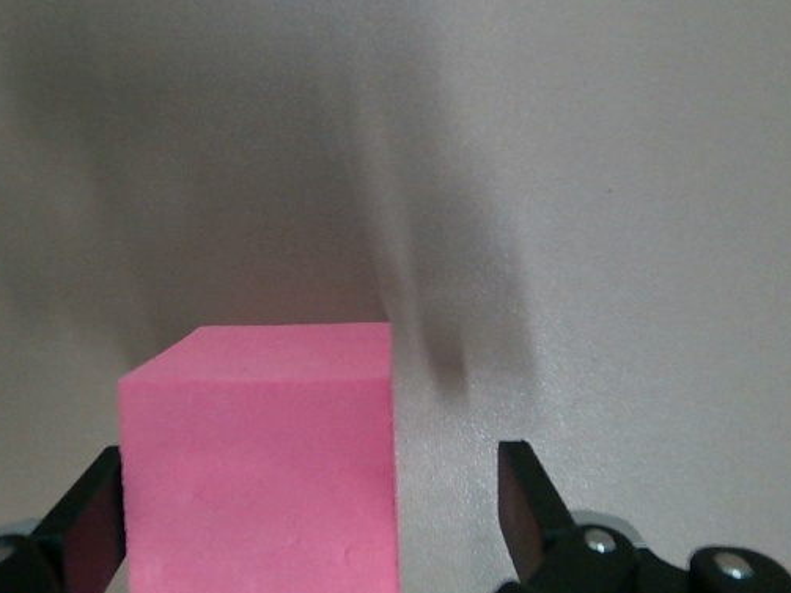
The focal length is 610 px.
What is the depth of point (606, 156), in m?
0.18
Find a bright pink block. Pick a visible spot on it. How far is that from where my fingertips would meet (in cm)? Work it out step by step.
Where the fingertips would meet: at (320, 450), depth ≈ 16.4 cm
Bright pink block: at (258, 464), depth ≈ 12.5 cm
Forward = object depth − fingertip depth = 12.5 − 16.4 = -3.9 cm
Right of the fingertips ≈ -1.0 cm
Down from the fingertips ≈ -1.1 cm
Distance = √(forward² + right² + down²) = √((-3.9)² + (-1.0)² + (-1.1)²) = 4.2 cm
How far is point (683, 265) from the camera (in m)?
0.18
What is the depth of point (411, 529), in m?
0.19
